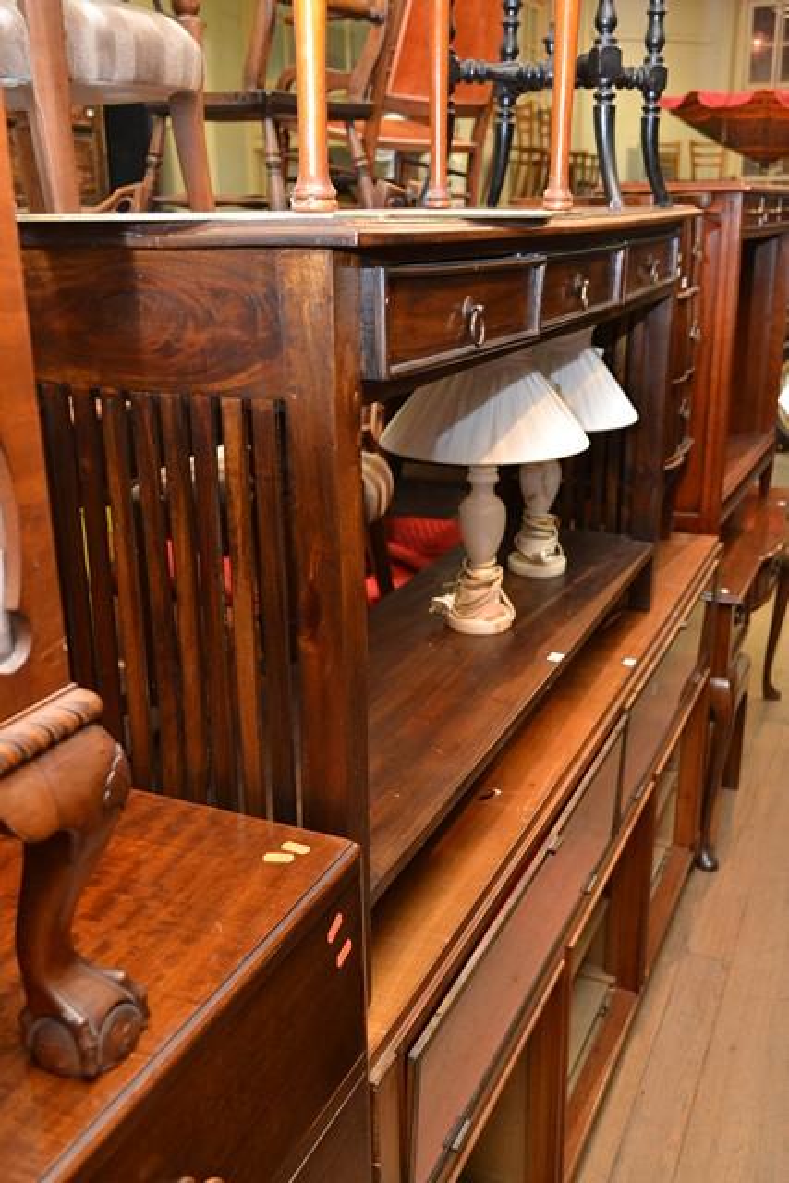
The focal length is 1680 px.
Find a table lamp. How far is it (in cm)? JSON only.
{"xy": [481, 444], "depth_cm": 264.4}
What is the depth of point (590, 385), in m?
3.055
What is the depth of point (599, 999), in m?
3.367
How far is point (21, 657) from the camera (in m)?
1.480
